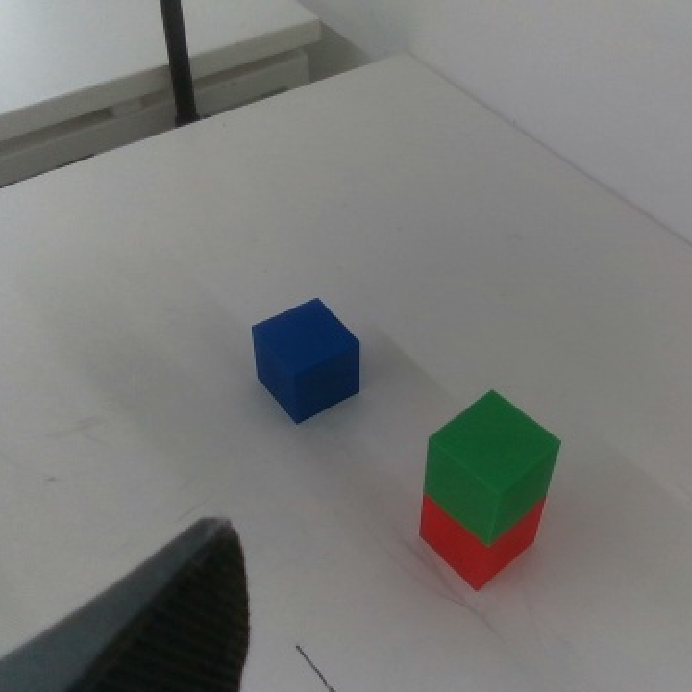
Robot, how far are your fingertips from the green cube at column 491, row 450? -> Around 0.318 m
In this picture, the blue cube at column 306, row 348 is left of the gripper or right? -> Left
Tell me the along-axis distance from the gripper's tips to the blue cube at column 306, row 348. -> Around 0.408 m
